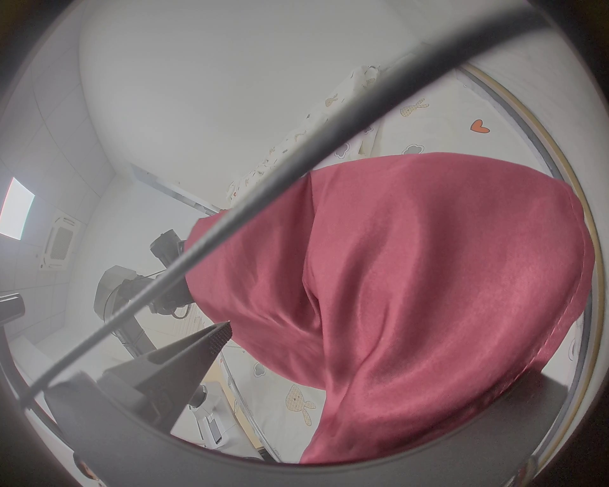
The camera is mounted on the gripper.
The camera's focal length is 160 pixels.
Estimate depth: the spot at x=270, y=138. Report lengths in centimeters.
About 105.5 centimeters.

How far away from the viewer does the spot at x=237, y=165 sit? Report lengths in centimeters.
Somewhere near 143.5 centimeters.

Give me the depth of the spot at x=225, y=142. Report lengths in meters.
That's 1.171 meters.

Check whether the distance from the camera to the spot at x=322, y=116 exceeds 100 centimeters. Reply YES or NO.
NO

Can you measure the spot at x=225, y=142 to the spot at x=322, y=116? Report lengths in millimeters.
957 millimeters

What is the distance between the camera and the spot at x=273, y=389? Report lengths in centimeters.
29.3 centimeters or so.

